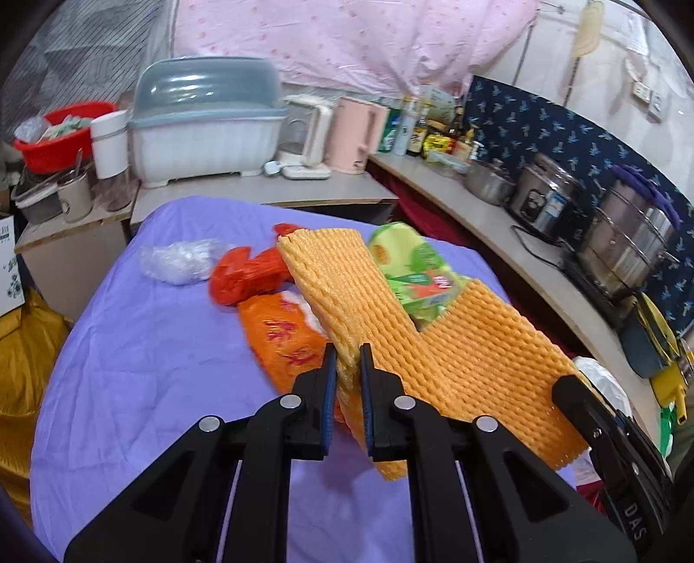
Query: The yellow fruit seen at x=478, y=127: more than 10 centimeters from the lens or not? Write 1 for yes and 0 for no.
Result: not visible
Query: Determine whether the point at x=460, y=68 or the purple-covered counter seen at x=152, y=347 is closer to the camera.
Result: the purple-covered counter seen at x=152, y=347
